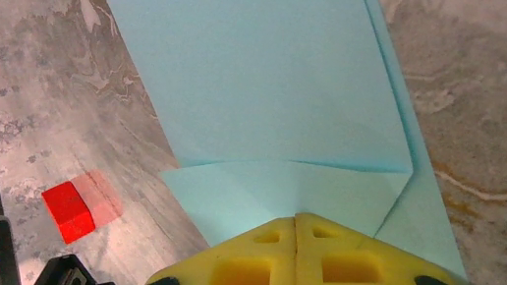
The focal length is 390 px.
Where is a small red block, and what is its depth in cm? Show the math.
Pixel: (68, 208)
Endpoints: (57, 186), (82, 236)
Size in the image = √((82 - 57)² + (236 - 186)²) = 56 px
Actual size ≈ 6.1 cm
Depth = focal length × actual size / size in the image = 390 × 6.1 / 56 = 42.5 cm
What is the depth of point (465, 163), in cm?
5.6
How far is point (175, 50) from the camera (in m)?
0.113
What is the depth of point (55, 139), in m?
0.398
